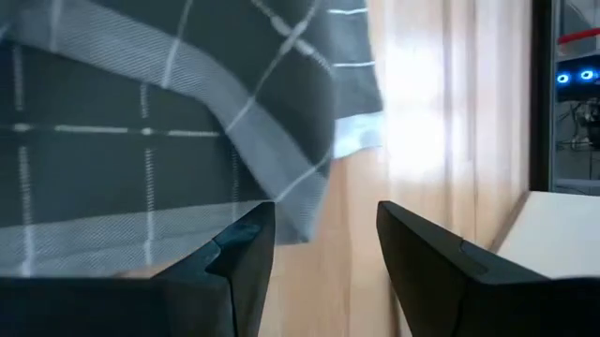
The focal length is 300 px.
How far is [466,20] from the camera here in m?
0.27

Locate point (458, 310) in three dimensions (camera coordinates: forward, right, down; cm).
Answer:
(6.5, 3.4, 3.0)

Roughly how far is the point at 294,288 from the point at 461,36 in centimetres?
24.8

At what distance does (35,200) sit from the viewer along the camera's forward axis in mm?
92

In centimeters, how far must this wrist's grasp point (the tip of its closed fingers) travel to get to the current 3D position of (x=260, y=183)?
4.5

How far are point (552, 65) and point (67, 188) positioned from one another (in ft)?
1.55

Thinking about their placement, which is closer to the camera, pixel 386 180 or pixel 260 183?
pixel 260 183

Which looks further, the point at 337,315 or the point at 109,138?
the point at 337,315

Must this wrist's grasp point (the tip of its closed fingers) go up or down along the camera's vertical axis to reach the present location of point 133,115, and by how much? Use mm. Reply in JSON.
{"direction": "up", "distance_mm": 38}

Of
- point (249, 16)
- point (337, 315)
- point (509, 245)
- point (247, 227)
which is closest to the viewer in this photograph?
point (247, 227)

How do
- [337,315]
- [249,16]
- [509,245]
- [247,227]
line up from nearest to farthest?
[247,227] → [249,16] → [337,315] → [509,245]

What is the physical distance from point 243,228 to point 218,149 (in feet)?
0.18

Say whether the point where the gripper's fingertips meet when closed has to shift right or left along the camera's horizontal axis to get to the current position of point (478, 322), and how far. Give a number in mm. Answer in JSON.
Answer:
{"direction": "right", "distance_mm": 25}

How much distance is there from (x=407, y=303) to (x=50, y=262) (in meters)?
0.11

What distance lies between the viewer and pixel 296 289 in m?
0.16

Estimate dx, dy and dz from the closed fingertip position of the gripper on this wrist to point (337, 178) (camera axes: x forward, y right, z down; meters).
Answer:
(0.067, 0.012, -0.013)

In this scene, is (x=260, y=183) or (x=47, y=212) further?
(x=260, y=183)

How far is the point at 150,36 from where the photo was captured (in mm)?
109

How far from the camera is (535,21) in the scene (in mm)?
363

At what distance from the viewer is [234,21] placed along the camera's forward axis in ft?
0.41

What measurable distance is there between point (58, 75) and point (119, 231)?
54mm

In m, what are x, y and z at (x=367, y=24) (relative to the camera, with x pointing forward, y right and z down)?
(0.182, 0.041, -0.086)

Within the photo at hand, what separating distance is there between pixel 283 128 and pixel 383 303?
0.14m

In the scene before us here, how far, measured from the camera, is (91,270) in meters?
0.10

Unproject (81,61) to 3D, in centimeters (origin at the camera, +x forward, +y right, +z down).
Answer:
(9.8, -7.1, -3.5)

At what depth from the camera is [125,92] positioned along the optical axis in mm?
106

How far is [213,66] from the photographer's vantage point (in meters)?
0.12
